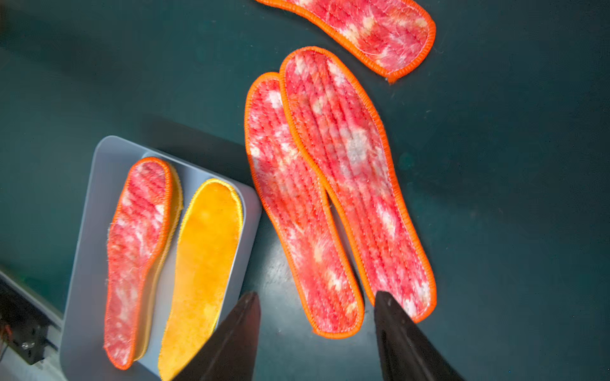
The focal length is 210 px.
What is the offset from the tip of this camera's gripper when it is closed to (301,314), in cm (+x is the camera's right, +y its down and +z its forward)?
(-1.1, 6.8, 11.7)

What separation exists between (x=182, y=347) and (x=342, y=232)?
21.5cm

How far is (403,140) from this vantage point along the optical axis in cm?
18.7

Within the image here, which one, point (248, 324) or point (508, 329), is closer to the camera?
point (248, 324)

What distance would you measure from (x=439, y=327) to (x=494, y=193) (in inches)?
4.42

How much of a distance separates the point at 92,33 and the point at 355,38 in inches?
13.76

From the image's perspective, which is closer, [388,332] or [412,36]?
[388,332]

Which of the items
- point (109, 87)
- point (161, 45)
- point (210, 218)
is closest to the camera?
point (210, 218)

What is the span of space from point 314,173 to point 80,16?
38.5 centimetres

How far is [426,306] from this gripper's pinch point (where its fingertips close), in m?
0.132

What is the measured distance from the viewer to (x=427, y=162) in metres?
0.182

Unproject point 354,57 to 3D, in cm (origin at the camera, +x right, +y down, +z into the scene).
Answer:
(4.0, -11.0, 19.8)

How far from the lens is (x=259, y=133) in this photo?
213 millimetres

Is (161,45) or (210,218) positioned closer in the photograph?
(210,218)

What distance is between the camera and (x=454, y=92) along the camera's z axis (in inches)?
6.91

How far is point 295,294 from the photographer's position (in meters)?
0.214

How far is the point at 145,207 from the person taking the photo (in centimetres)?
23.0

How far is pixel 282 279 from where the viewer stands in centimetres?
21.7

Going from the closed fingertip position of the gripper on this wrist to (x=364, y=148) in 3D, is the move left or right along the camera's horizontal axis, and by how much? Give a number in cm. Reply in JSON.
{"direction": "right", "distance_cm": 4.6}

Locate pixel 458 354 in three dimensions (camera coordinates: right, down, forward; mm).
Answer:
(121, 130, 176)

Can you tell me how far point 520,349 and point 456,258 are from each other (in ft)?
0.250

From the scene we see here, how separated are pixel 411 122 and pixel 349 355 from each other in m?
0.206

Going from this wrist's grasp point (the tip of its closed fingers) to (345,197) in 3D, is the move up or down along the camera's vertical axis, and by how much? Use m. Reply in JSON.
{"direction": "up", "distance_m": 0.041}

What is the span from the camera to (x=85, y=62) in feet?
0.945

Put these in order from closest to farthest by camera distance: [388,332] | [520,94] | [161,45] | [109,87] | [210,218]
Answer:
[388,332]
[520,94]
[210,218]
[161,45]
[109,87]

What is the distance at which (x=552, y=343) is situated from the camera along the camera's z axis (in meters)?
0.160

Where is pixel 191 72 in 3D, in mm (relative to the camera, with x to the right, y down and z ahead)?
(-136, -119, 243)
